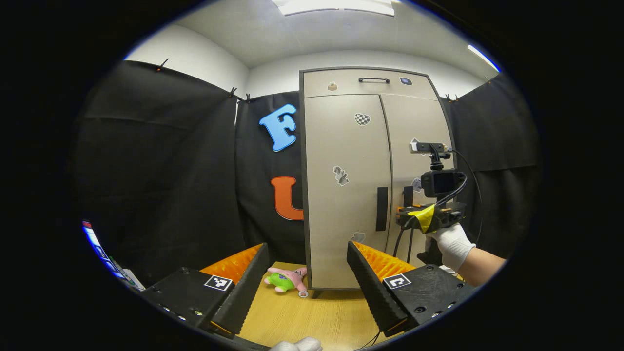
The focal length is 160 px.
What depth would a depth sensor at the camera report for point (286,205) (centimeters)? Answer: 89.2
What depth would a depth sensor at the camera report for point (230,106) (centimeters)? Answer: 85.6
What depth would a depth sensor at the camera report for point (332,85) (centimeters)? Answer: 44.1
